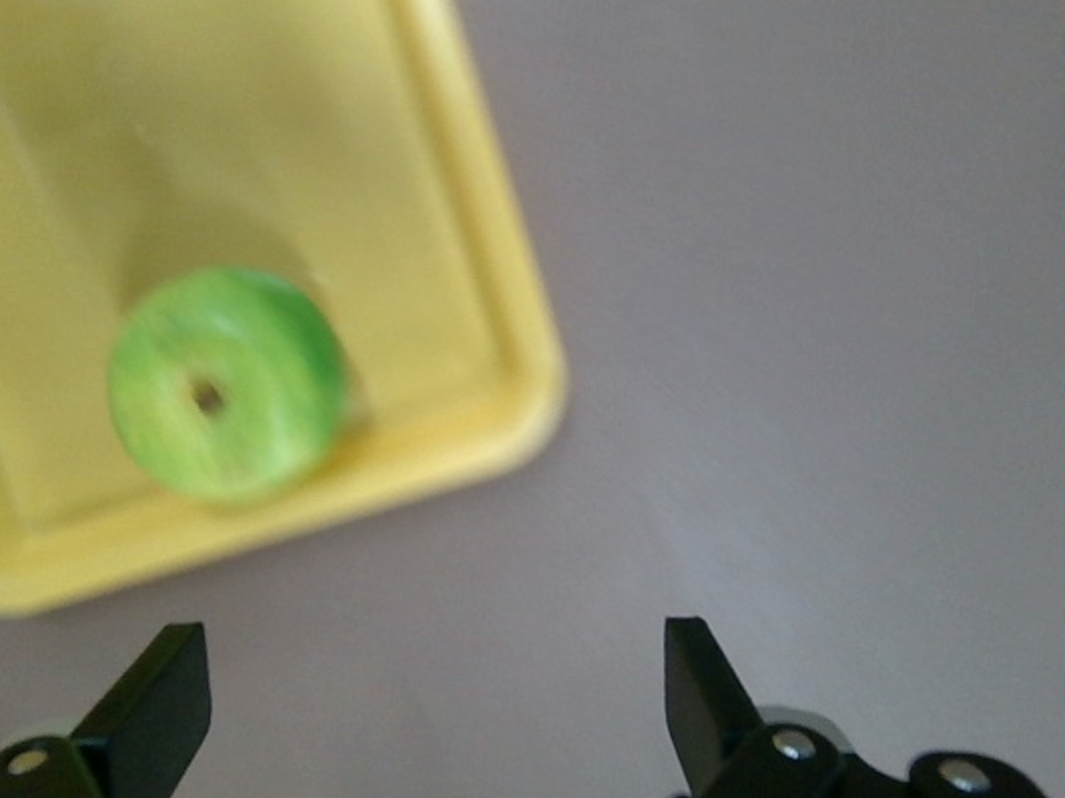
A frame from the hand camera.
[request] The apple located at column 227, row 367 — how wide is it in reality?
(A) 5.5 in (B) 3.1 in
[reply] B
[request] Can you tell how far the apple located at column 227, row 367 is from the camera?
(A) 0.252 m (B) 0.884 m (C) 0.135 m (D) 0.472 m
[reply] A
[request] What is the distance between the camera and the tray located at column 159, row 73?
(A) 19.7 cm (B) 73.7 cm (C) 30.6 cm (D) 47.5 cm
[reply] C
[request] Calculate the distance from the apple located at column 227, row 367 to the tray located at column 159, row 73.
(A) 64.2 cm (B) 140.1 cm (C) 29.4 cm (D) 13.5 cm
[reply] D
